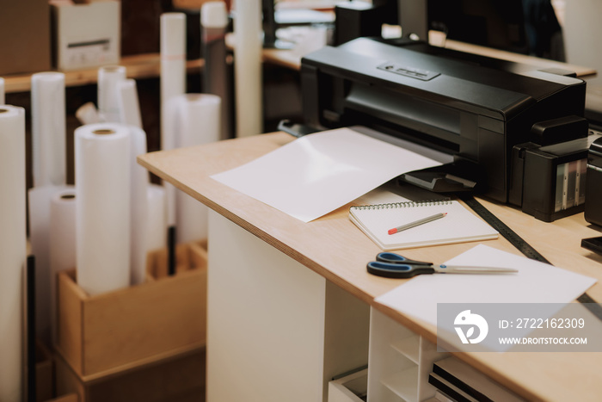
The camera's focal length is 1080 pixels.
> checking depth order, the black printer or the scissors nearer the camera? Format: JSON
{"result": "scissors"}
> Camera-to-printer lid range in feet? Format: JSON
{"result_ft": 7}
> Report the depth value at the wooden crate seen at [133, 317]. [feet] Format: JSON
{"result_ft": 8}
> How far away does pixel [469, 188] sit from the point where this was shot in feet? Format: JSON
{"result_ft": 6}
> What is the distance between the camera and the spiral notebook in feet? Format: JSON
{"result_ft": 6}
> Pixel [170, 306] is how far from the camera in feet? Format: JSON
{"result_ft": 8}
